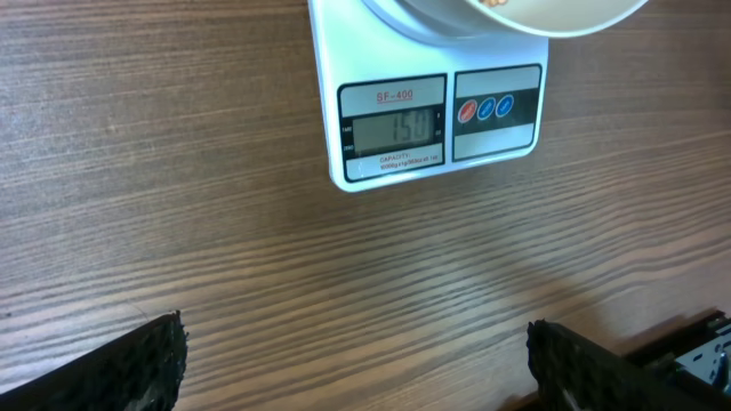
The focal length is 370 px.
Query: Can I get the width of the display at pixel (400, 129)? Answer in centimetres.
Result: around 1.9 cm
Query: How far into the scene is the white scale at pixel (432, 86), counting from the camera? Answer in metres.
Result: around 0.213 m
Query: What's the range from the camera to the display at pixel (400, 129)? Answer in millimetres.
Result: around 216 mm
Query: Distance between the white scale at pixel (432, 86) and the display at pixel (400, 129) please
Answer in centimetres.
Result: around 3.1 cm
